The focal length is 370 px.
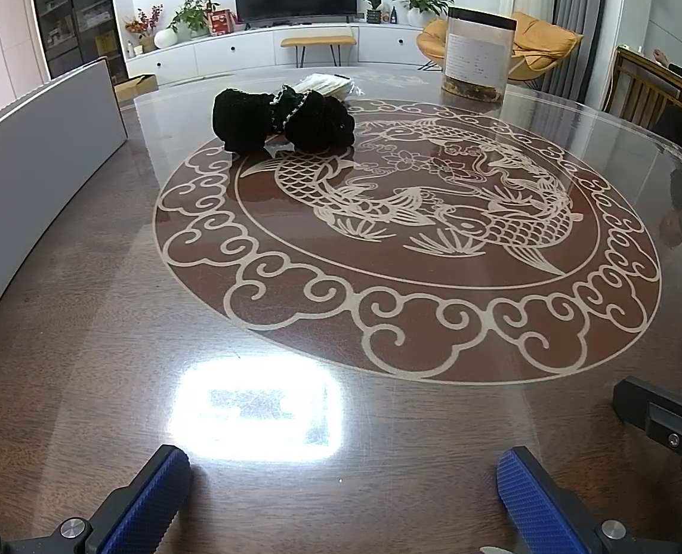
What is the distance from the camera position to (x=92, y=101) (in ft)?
0.794

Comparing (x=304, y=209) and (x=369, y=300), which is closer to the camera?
(x=369, y=300)

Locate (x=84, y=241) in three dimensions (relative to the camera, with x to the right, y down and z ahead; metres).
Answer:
(-0.157, -0.030, 0.187)

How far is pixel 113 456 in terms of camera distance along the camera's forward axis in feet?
0.311

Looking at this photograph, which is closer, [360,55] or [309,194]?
[309,194]

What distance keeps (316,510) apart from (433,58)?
2.146 meters

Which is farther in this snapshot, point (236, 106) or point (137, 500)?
point (236, 106)

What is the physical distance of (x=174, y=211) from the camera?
7.79 inches

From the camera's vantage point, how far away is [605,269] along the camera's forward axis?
165 mm

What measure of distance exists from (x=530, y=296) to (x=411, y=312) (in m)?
0.057

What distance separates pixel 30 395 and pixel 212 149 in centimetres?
21.3

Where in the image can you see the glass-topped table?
[112, 349]

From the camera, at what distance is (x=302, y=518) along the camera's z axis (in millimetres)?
85

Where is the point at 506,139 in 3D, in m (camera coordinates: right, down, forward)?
(0.143, -0.127, 0.285)

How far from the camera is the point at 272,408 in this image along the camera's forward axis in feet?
0.362

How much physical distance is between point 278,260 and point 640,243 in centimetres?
23.2

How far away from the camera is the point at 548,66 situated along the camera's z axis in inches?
59.84

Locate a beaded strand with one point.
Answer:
(280, 125)

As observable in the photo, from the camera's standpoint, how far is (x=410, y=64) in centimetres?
234.7
